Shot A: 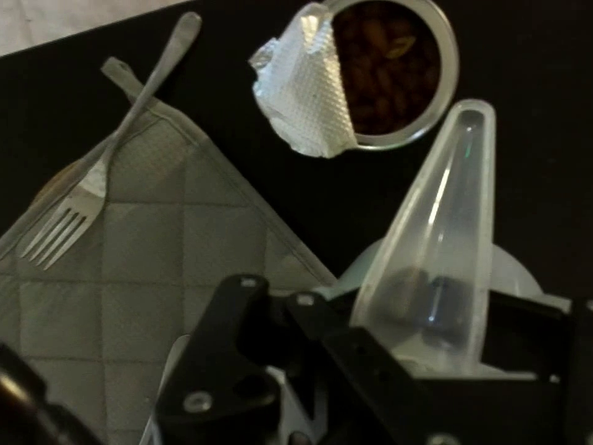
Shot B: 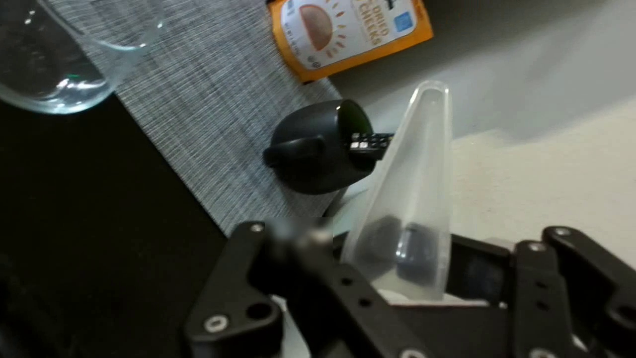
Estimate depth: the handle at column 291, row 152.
about 359 mm
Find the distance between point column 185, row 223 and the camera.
about 324 mm
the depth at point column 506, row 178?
about 429 mm
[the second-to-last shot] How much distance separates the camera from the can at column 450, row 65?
about 232 mm
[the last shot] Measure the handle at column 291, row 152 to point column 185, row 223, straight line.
about 119 mm
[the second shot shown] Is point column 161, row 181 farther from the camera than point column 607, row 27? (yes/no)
no
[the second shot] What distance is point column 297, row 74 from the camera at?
about 525 mm
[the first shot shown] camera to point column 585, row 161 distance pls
about 290 mm
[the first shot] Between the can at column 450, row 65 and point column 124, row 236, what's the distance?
about 220 mm
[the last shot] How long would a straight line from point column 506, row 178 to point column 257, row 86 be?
about 317 mm
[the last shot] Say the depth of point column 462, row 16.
about 654 mm
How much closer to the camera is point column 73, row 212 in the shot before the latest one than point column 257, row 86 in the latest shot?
157 mm
